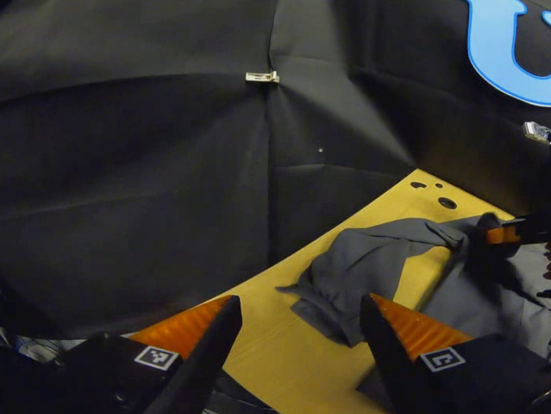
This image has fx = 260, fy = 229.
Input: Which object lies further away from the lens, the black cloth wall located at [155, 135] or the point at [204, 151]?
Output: The point at [204, 151].
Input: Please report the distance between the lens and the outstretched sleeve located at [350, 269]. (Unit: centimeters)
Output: 33 cm.
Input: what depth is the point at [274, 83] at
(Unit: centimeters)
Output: 60 cm.
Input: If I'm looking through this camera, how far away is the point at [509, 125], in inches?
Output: 14 in.
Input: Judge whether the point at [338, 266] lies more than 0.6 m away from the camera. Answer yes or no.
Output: No.
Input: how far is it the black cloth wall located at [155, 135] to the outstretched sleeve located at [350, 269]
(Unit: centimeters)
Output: 50 cm.
